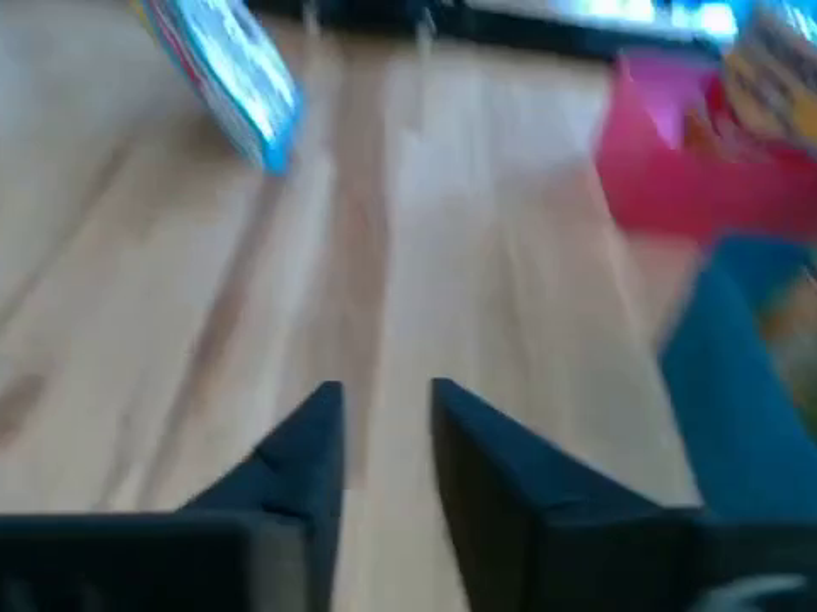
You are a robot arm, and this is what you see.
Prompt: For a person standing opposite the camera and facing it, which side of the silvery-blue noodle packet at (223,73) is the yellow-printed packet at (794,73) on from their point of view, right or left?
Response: left

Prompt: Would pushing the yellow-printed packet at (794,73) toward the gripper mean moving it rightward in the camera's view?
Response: no

